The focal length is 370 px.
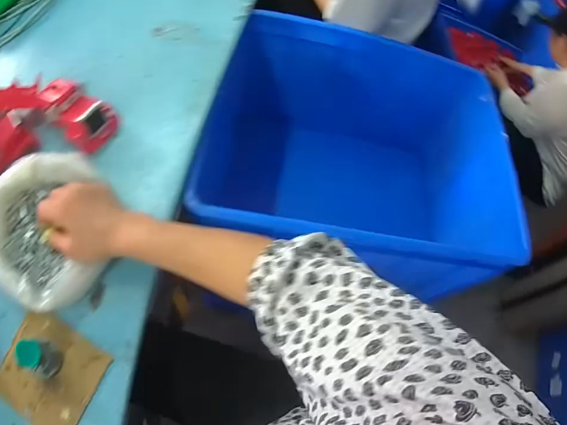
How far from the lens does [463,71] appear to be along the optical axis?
0.726 meters

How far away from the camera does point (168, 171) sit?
0.465 metres

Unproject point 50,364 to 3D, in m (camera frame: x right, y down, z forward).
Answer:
(-0.259, 0.168, 0.319)

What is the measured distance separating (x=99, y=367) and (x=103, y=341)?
31mm

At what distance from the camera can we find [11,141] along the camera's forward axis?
0.401 m

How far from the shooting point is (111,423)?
0.320m

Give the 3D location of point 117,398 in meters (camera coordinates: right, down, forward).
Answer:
(-0.183, 0.204, 0.333)

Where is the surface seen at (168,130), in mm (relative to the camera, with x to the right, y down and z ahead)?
(-163, -117, 492)

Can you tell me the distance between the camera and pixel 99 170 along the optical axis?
0.448 metres

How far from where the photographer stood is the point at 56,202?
35.4cm

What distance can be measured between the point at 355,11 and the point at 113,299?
733 mm

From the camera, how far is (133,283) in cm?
39.0

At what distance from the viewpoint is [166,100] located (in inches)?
20.18

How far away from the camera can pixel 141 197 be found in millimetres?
443
